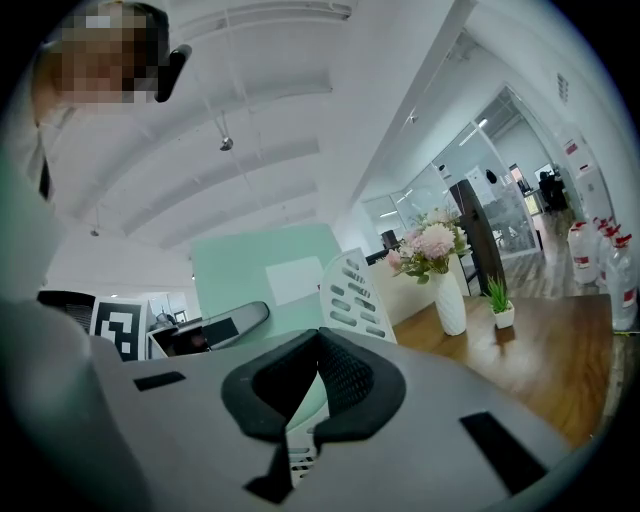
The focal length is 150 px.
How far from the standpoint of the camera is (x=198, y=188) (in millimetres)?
2604

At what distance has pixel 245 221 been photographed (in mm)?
4305

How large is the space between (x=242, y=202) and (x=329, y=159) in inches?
95.42

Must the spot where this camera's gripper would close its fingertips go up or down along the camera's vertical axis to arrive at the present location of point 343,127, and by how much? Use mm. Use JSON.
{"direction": "up", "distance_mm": 1994}

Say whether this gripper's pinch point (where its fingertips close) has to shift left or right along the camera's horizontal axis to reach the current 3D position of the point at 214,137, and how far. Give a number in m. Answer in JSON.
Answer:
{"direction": "left", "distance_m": 1.715}

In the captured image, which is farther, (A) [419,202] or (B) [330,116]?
(A) [419,202]

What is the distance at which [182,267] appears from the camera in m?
4.11

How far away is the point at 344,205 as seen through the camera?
306.5cm

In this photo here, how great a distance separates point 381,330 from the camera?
0.22m

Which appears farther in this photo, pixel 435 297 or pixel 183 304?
pixel 183 304

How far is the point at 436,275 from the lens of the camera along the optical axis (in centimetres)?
31.2

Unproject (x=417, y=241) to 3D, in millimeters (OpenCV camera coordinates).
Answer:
(232, -29, 319)

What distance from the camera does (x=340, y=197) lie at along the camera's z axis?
10.081ft

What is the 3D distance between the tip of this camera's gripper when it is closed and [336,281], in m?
0.12

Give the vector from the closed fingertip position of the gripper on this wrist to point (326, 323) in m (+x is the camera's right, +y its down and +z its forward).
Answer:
(0.017, 0.040, 0.084)

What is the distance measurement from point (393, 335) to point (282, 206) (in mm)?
4648

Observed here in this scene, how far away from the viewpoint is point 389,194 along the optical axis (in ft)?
11.64

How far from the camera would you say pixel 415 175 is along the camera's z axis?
289.8cm

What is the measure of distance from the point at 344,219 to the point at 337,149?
5.516 ft

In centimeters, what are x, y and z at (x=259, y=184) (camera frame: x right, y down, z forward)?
(-143.4, -165.9, 330.0)

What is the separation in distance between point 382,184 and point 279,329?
399.9 cm

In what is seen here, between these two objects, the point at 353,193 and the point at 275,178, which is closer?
the point at 353,193

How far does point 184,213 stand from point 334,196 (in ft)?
12.22

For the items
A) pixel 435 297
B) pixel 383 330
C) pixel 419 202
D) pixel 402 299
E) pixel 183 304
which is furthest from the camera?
pixel 183 304

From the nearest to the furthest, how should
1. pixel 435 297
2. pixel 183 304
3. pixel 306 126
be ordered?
pixel 435 297, pixel 306 126, pixel 183 304

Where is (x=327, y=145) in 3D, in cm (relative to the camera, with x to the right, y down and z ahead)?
(16.2, -213.4, 260.4)

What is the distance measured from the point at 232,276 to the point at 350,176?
2.67 m
